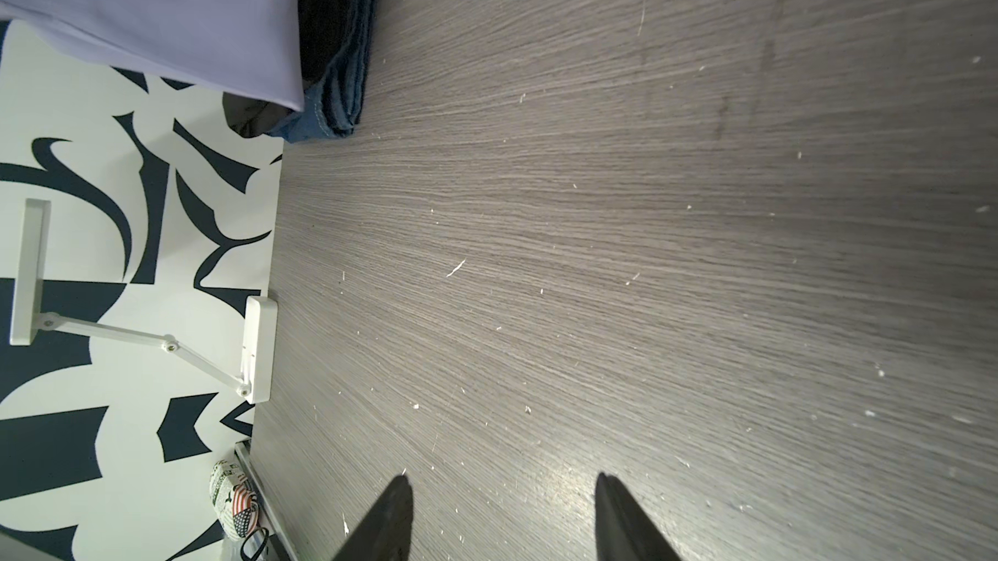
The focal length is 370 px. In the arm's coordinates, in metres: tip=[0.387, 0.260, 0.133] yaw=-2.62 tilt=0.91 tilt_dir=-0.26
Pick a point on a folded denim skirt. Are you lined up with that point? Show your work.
Folded denim skirt: at (347, 63)
Spot straight below the gripper: (673, 417)
Offset right in the image: about -0.315 m
Offset up in the image: about 0.307 m
Image right, in the arm's axes = (cos(yaw), sin(yaw)) = (cos(-2.62), sin(-2.62)) = (-0.867, -0.498)
Image up, in the arm's axes = (-sin(yaw), cos(yaw)) = (0.498, -0.867)
Move = offset right * image right + offset up * image up = -0.315 * (-0.867, -0.498) + 0.307 * (0.498, -0.867) = (0.426, -0.109) m
Target = tip + move = (0.387, 0.260) + (0.426, -0.109) = (0.813, 0.151) m
Length of the move = sqrt(0.426^2 + (-0.109)^2) = 0.440 m
Lined up (within 0.02 m)? 0.440 >= 0.02, so no
